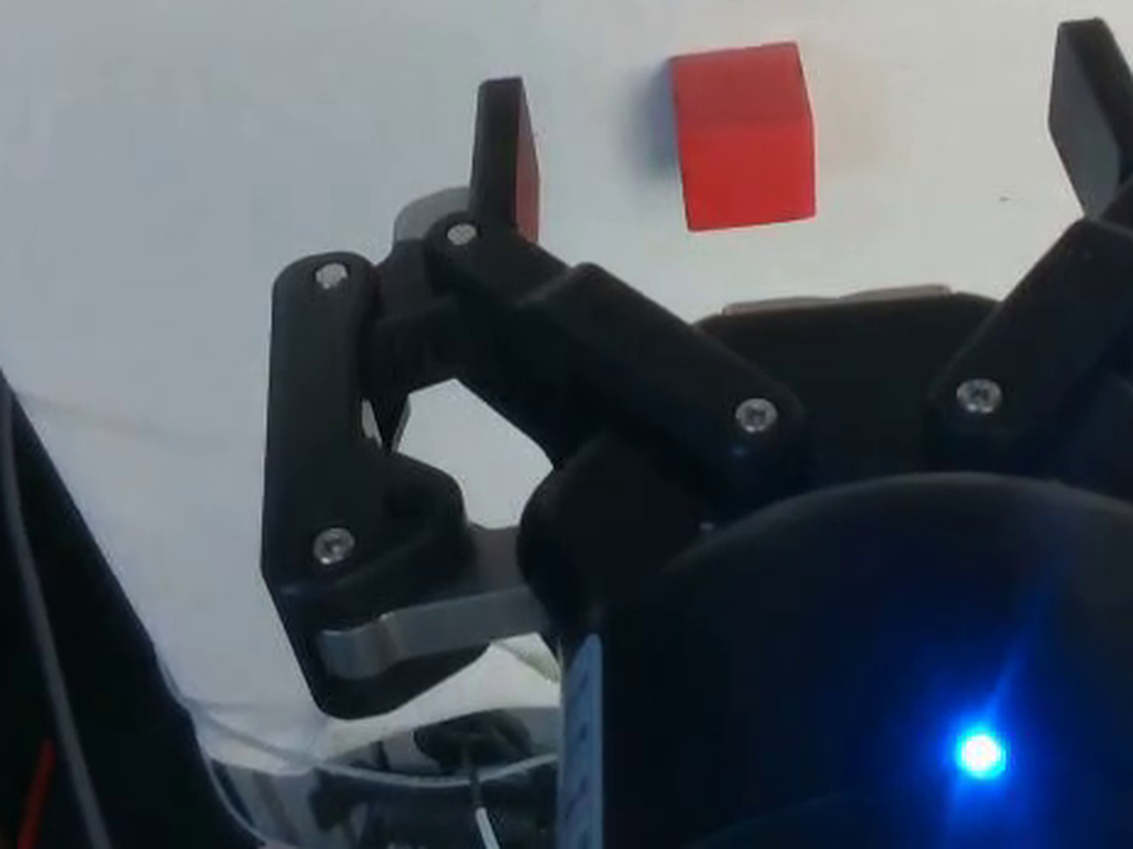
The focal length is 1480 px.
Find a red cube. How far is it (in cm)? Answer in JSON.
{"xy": [742, 108], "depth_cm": 54.2}
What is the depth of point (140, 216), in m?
0.623
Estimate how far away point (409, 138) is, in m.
0.595
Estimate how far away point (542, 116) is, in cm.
58.8
